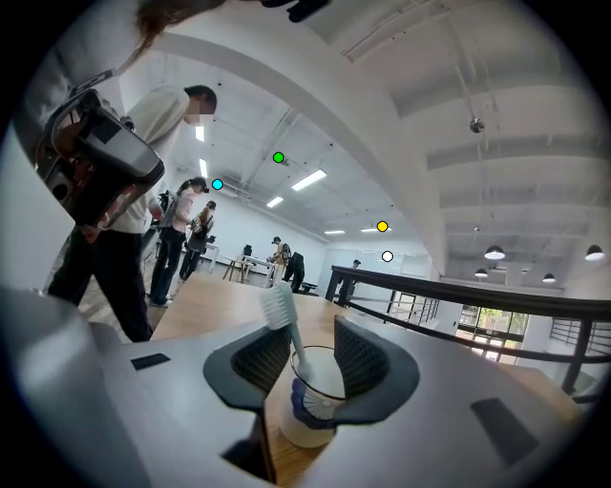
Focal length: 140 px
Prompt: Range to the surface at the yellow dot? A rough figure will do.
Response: 5.9 m.

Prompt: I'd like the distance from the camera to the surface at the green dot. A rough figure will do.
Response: 3.9 m.

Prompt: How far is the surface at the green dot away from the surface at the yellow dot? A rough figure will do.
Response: 4.9 m.

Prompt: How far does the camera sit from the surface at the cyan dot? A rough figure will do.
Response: 5.2 m.

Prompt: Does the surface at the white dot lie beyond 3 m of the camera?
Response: Yep.

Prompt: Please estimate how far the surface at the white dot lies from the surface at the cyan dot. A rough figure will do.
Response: 7.8 m.

